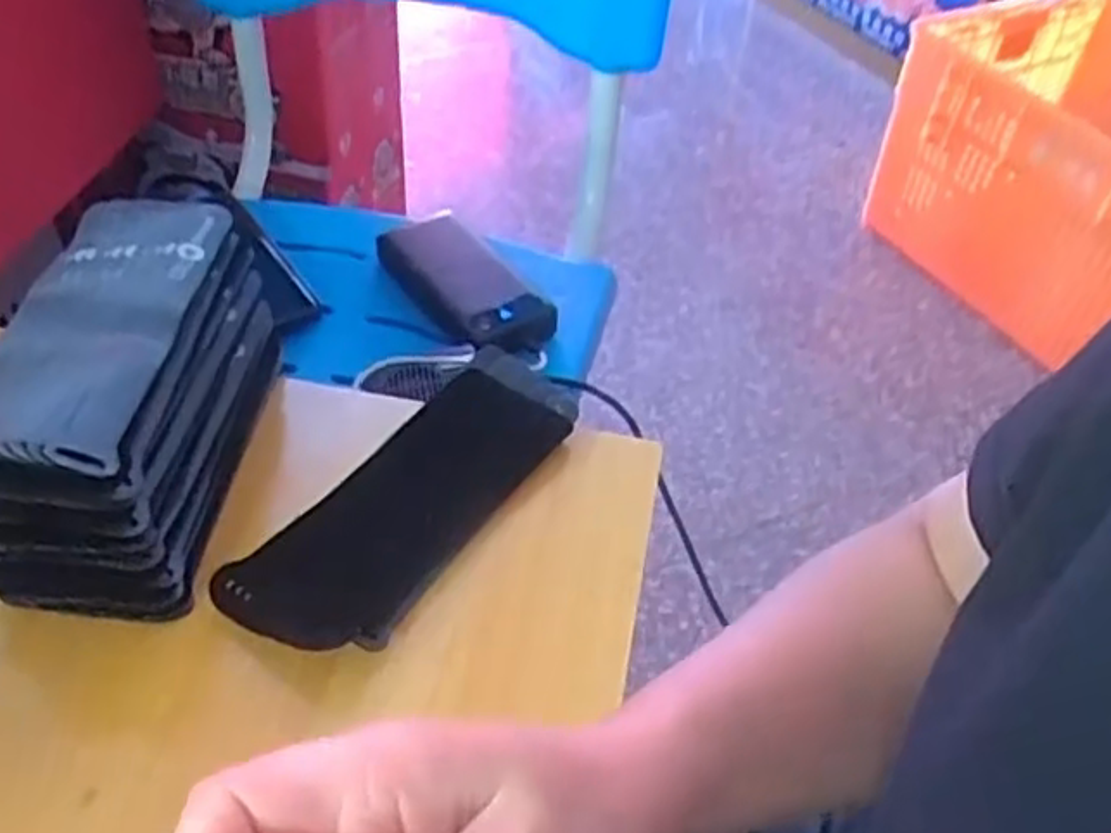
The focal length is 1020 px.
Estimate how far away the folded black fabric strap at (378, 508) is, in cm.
51.6
